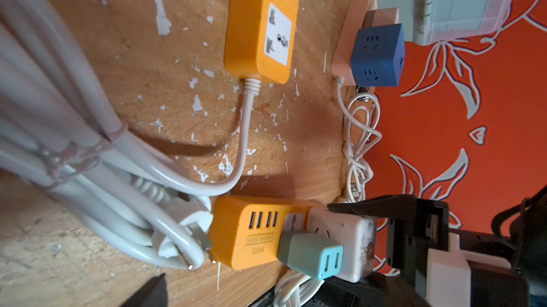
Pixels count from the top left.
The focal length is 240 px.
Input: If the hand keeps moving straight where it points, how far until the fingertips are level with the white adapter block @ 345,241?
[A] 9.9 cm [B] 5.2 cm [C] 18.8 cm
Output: A
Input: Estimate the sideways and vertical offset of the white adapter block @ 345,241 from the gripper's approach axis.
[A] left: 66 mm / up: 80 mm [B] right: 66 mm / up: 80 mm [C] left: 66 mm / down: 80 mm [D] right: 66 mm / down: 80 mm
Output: D
